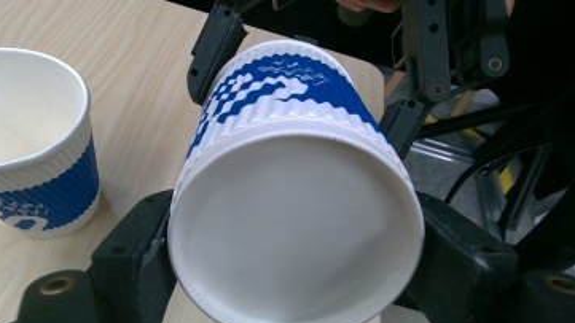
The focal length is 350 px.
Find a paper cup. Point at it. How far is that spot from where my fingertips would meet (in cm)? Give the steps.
Where the fingertips would meet: pixel (283, 213), depth: about 11.4 cm
Paper cup: pixel (5, 143), depth: about 21.1 cm
Forward = object depth - fingertip depth = 21.1 - 11.4 = 9.7 cm
Right of the fingertips: about -16.2 cm
Down from the fingertips: about -3.7 cm
Distance = sqrt(forward^2 + right^2 + down^2) = sqrt(9.7^2 + (-16.2)^2 + (-3.7)^2) = 19.2 cm
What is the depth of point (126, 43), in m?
0.334
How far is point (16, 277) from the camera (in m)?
0.204
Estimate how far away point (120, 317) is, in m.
0.068
